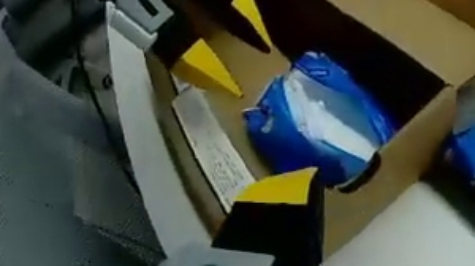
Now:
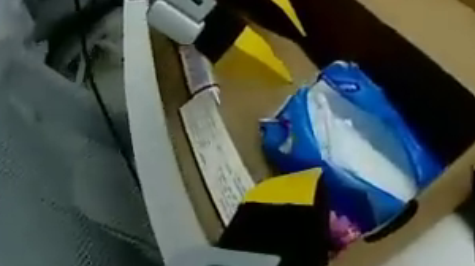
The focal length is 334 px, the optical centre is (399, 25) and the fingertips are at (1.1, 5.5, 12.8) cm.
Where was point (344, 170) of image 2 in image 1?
[319, 140]
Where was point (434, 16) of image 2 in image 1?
[393, 8]
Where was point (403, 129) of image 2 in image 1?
[367, 103]
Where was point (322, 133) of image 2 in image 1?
[298, 114]
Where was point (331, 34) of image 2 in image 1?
[302, 28]
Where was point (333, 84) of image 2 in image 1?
[306, 72]
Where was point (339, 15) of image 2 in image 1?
[309, 11]
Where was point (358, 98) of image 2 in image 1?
[329, 81]
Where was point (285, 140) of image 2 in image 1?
[266, 122]
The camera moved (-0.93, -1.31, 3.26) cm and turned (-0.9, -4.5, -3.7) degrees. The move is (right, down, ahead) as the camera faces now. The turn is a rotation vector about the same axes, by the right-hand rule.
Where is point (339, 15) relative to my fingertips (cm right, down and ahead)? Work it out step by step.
Match in image 1: (309, 11)
Lens distortion: small
Corrected for the turn = (309, 11) rotated by (0.9, 4.5, 3.7) degrees = (338, 1)
Parallax in y = 1 - 15 = -14 px
Pixels from centre = 1 - 25 = -24 px
Depth = (focal length · move down - pixels from centre · move ahead) / parallax = (334 · (-1.31) - (-24) · 3.26) / (-14) = (-437.54 - (-78.24)) / (-14) = -359.3 / (-14) = 25.7 cm
Right of the camera = (x - centre x) · depth / focal length = (339 - 399) · 25.7 / 334 = -4.6 cm
Down from the camera = (y - centre y) · depth / focal length = (15 - 25) · 25.7 / 334 = -0.8 cm
From the fingertips = (right, down, depth) - fingertips = (-4.6, -0.8, 25.7) - (1.1, 5.5, 12.8) = (-5.7, -6.3, 12.9) cm
Would closing now pinch that exact spot? no
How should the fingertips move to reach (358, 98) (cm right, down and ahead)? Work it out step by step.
Match in image 1: (329, 81)
Lens distortion: small
Corrected for the turn = (329, 81) rotated by (0.9, 4.5, 3.7) degrees = (353, 71)
Parallax in y = 71 - 98 = -27 px
Pixels from centre = 71 - 25 = 46 px
Depth = (focal length · move down - pixels from centre · move ahead) / parallax = (334 · (-1.31) - 46 · 3.26) / (-27) = (-437.54 - 149.96) / (-27) = -587.5 / (-27) = 21.8 cm
Right of the camera = (x - centre x) · depth / focal length = (358 - 399) · 21.8 / 334 = -2.7 cm
Down from the camera = (y - centre y) · depth / focal length = (98 - 25) · 21.8 / 334 = 4.8 cm
From the fingertips = (right, down, depth) - fingertips = (-2.7, 4.8, 21.8) - (1.1, 5.5, 12.8) = (-3.8, -0.7, 9.0) cm
Would closing now pinch that exact spot? no
